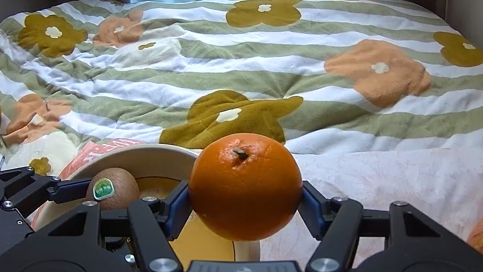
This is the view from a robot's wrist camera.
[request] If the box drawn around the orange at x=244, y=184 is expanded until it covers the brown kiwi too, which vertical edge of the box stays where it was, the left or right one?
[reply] right
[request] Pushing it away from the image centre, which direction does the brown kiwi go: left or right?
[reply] left
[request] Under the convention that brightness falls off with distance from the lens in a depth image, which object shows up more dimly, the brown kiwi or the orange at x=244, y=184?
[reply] the brown kiwi
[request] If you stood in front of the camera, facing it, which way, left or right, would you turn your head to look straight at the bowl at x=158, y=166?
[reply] right
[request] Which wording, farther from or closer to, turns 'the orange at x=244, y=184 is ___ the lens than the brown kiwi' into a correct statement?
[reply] closer to
